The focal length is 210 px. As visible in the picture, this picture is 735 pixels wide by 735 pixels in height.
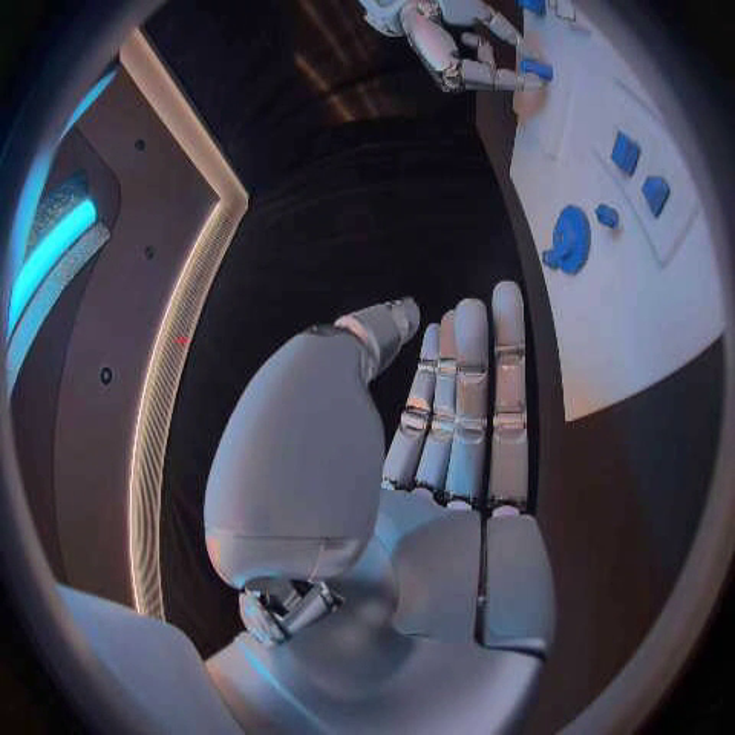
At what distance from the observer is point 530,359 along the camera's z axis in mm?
312

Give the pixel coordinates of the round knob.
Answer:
[568,241]

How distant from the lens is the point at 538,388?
0.278 meters

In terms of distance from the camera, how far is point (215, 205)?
4.616ft

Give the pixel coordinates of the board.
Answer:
(642,336)

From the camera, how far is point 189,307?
3.603 feet

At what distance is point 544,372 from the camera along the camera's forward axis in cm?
25.8
